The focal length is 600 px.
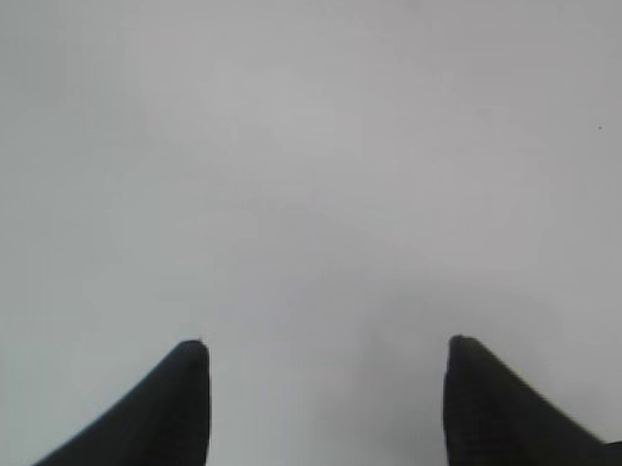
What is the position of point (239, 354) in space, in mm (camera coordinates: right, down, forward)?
(-43, 73, 363)

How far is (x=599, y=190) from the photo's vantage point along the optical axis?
1.111ft

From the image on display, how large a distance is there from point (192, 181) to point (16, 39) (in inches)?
5.08

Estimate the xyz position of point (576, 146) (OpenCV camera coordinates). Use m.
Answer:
(0.149, -0.049, 0.336)

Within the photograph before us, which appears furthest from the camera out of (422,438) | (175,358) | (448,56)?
(422,438)

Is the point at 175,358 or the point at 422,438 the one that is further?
the point at 422,438

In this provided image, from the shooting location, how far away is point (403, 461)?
0.36m

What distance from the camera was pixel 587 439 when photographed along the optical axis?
0.269 ft

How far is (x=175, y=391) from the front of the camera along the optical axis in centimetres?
9.7

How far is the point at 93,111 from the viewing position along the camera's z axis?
1.147ft

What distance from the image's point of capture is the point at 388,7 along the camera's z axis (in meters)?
0.33

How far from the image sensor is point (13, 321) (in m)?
0.37

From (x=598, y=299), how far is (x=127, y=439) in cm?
32.5

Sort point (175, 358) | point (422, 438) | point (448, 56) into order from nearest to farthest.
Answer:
point (175, 358)
point (448, 56)
point (422, 438)

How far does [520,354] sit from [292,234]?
0.15 m

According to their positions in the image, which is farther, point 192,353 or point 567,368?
point 567,368

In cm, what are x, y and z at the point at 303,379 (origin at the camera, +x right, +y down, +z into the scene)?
(-0.4, 8.8, 36.2)

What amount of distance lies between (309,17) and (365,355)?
199 millimetres

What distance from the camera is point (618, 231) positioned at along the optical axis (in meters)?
0.34

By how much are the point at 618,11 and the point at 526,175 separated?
0.10 meters

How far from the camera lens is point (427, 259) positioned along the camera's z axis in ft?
1.14

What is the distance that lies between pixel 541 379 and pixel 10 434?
1.065 ft

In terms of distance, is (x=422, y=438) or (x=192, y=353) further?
(x=422, y=438)
